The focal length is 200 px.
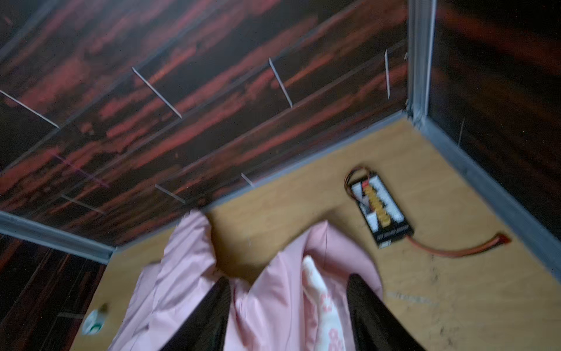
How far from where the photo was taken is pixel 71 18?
307mm

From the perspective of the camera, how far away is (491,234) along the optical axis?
0.303 metres

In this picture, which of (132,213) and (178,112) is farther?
(132,213)

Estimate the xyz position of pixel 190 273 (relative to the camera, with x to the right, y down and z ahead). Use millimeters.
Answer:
(-213, 208, 439)

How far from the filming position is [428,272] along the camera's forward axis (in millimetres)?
312

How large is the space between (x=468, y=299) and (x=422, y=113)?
0.393 meters

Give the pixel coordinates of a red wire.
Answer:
[455, 254]

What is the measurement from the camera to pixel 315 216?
0.457 meters

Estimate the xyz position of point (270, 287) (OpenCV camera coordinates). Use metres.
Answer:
(-0.028, 0.188, 0.348)

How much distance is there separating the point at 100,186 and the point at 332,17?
27.74 inches

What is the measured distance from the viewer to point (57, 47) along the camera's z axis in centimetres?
32.9

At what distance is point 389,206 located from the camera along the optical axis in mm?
378

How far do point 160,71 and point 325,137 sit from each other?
402 millimetres

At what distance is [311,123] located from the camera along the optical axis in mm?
512

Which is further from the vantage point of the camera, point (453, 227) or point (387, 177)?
point (387, 177)

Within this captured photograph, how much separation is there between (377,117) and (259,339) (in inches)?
20.83

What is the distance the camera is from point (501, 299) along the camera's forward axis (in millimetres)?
263

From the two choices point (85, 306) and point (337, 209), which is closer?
point (337, 209)
